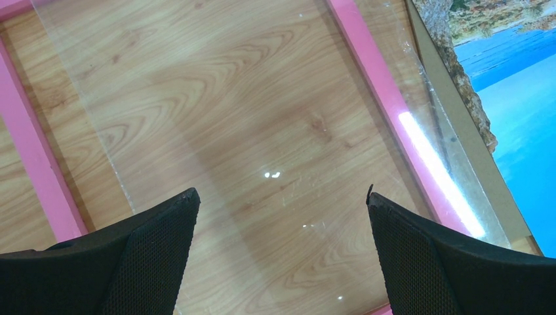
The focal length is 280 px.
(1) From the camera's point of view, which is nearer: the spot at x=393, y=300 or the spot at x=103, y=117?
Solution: spot at x=393, y=300
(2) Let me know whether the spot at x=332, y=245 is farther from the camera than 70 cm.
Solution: no
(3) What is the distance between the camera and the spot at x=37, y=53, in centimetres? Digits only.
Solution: 26.9
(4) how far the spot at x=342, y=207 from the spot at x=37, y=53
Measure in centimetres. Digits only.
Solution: 32.9
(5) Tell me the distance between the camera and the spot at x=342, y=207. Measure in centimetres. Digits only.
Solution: 27.4
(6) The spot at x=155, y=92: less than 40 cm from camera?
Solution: yes
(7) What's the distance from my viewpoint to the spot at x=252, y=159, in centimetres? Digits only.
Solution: 27.3
